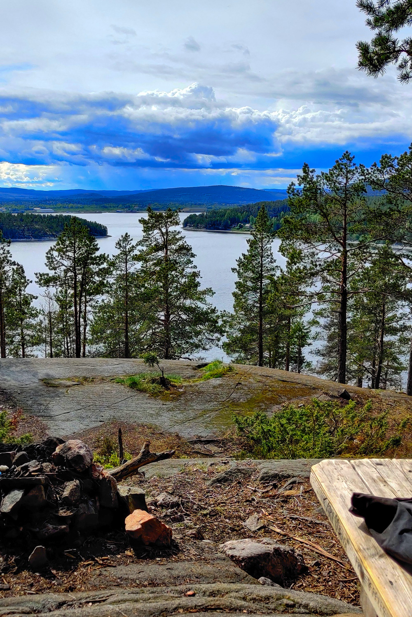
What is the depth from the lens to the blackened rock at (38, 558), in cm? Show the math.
Opposite edges: (37, 545), (37, 568)
Physical size across the view: about 16.1 cm
Apparent size = 568 - 545 = 23 px
Focal length: about 410 px
Depth = focal length * physical size / apparent size = 410 * 16.1 / 23 = 287.0 cm
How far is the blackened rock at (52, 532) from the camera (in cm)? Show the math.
Opposite edges: (38, 531), (69, 531)
Physical size across the view: about 23.3 cm
Apparent size = 69 - 38 = 31 px
Depth = focal length * physical size / apparent size = 410 * 23.3 / 31 = 308.2 cm
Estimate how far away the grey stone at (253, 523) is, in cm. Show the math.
Opposite edges: (243, 525), (257, 514)
Physical size across the view: about 17.9 cm
Apparent size = sqrt((257 - 243)^2 + (525 - 514)^2) = 18 px
Depth = focal length * physical size / apparent size = 410 * 17.9 / 18 = 407.7 cm
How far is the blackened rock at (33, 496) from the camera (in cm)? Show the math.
Opposite edges: (22, 500), (46, 500)
Physical size across the view: about 18.9 cm
Apparent size = 46 - 22 = 24 px
Depth = focal length * physical size / apparent size = 410 * 18.9 / 24 = 322.9 cm
